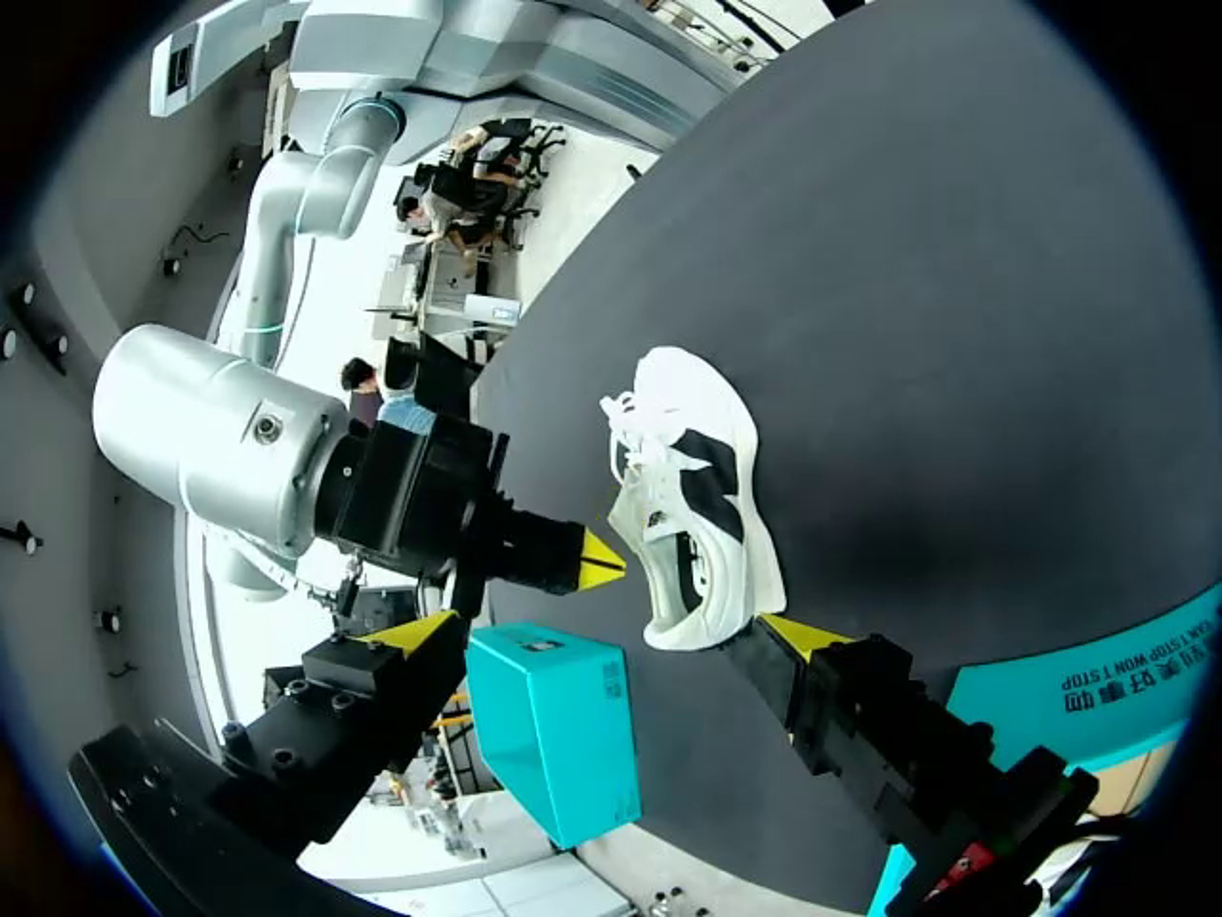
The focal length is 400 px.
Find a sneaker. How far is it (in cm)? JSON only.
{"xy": [684, 514], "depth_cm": 30.3}
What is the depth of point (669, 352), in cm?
39.1
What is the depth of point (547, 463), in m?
0.705
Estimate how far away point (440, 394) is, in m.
1.799
